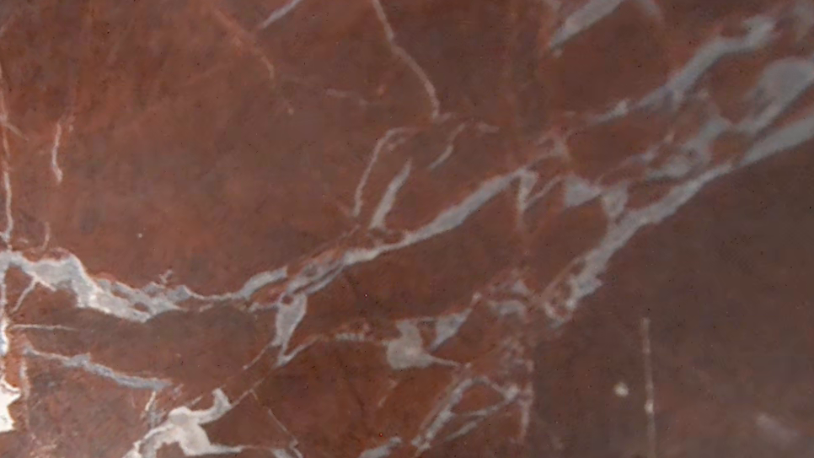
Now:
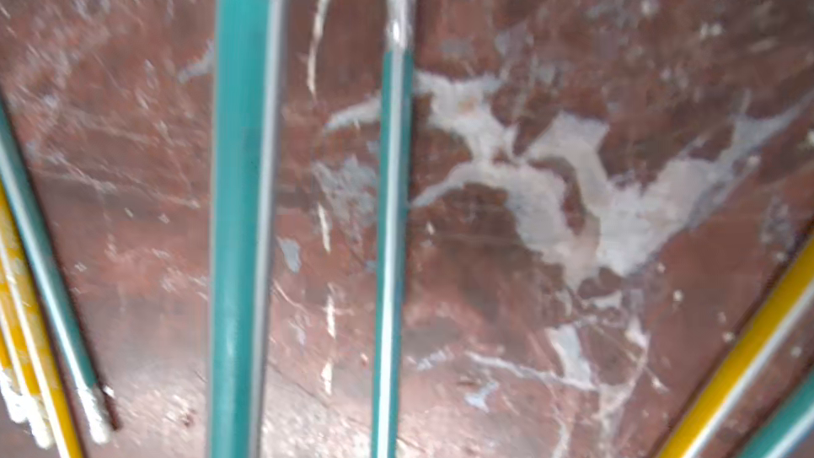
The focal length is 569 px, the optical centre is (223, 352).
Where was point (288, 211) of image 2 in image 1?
out of view
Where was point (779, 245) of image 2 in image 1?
out of view
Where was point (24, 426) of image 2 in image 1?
out of view
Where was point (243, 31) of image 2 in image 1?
moved
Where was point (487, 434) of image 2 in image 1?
out of view
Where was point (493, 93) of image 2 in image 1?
out of view
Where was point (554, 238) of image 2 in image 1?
out of view
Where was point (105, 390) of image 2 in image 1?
out of view
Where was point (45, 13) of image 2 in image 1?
out of view
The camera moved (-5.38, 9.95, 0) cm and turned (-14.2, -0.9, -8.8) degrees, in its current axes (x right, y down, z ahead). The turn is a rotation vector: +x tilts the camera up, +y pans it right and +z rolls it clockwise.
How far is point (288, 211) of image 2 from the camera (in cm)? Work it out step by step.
Same point in image 1: out of view, so can't triangulate
Depth ≈ 15.8 cm
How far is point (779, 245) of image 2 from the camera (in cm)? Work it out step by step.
Same point in image 1: out of view, so can't triangulate
Depth ≈ 12.7 cm
